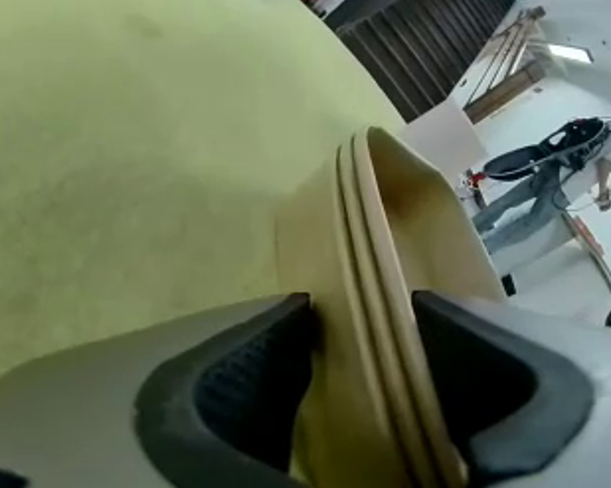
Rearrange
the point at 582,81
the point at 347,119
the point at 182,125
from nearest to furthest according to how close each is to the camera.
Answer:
the point at 182,125, the point at 347,119, the point at 582,81

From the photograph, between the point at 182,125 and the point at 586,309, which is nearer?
the point at 182,125

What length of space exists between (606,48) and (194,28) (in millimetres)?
4507

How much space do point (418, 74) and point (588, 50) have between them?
2391 millimetres

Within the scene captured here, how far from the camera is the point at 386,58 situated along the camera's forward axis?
2242 millimetres

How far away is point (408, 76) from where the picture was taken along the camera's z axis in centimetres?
235.8

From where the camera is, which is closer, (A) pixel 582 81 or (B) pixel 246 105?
(B) pixel 246 105

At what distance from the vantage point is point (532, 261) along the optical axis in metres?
1.819

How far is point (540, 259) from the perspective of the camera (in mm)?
1793

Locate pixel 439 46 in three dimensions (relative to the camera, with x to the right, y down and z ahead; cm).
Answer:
(144.4, -209.8, 252.7)

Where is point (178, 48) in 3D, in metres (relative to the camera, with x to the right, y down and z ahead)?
(-0.074, -0.101, 0.137)

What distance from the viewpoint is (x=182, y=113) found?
12.6 centimetres

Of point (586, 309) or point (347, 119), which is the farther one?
point (586, 309)

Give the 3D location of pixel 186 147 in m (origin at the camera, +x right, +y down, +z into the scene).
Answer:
(-0.052, -0.039, 0.122)

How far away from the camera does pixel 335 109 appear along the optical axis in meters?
0.256

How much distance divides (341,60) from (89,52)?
0.327 meters

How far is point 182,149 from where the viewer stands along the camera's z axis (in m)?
0.119

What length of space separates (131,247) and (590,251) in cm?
220.7

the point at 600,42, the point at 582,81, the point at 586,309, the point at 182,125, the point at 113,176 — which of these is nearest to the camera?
the point at 113,176

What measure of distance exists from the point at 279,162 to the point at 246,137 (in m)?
0.024

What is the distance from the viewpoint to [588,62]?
2.160 metres

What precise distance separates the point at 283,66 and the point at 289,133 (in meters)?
0.081

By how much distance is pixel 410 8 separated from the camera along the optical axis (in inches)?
92.09
